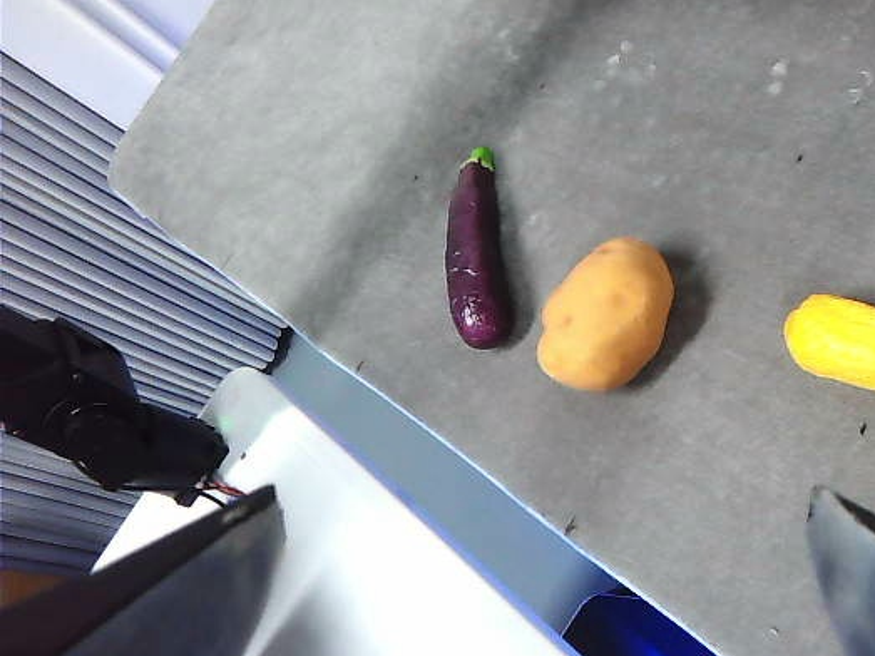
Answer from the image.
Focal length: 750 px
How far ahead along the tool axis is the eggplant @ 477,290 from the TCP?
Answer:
34.0 centimeters
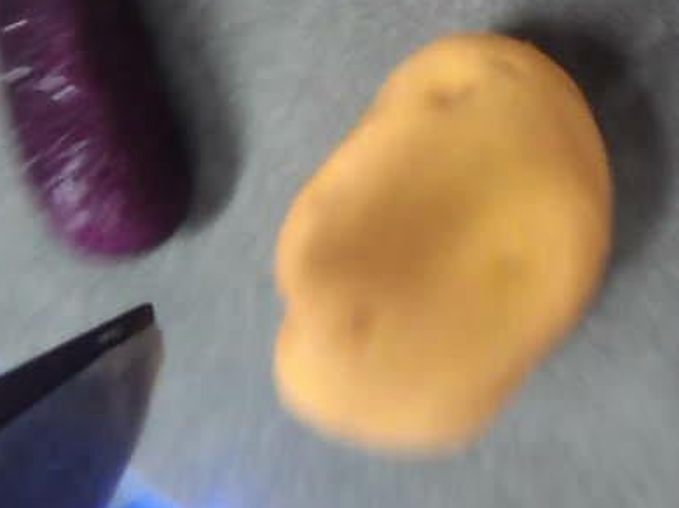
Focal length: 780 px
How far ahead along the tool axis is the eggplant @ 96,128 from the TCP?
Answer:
7.1 centimeters
